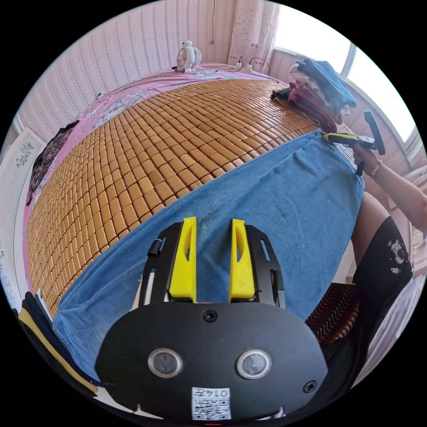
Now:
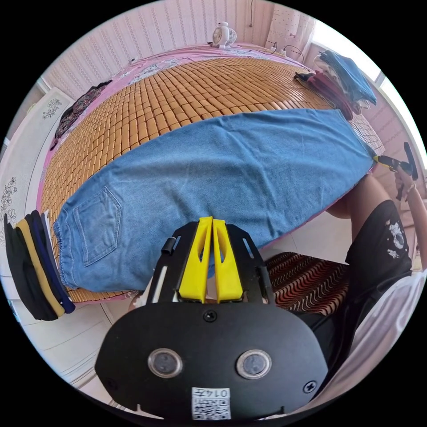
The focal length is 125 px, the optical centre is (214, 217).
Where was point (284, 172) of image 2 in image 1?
[302, 253]
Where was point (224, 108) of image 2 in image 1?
[215, 168]
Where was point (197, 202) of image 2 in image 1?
hidden
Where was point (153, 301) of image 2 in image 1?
on the gripper
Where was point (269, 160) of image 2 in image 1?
[287, 244]
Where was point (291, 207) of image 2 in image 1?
[310, 287]
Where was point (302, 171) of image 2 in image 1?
[317, 241]
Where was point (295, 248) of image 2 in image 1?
hidden
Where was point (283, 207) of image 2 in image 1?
[304, 291]
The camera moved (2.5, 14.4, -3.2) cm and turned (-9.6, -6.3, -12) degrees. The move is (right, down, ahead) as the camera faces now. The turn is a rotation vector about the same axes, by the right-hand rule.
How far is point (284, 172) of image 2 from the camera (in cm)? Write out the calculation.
Same point in image 1: (302, 253)
Lens distortion: too large to triangulate
Depth by eye ≈ 19.8 cm
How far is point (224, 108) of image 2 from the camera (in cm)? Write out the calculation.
Same point in image 1: (215, 168)
Lens distortion: too large to triangulate
Depth by eye ≈ 24.7 cm
